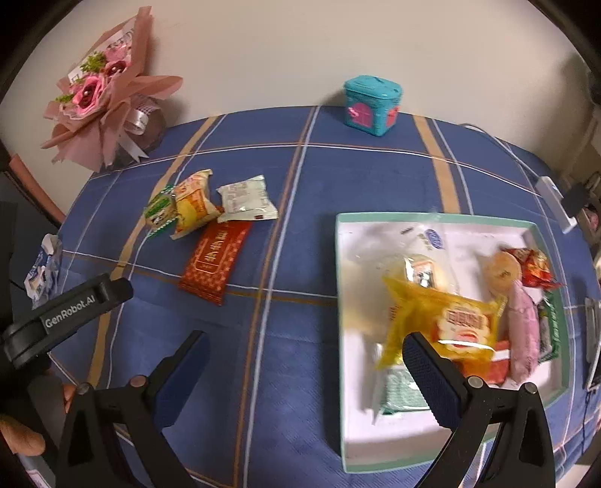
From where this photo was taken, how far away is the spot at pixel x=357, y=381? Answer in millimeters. 174mm
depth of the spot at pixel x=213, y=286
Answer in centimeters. 21.7cm
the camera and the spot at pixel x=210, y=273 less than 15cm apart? No
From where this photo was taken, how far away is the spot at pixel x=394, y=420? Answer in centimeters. 15.4cm
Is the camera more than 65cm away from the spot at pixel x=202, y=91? No
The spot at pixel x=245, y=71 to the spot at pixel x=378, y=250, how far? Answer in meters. 0.422m
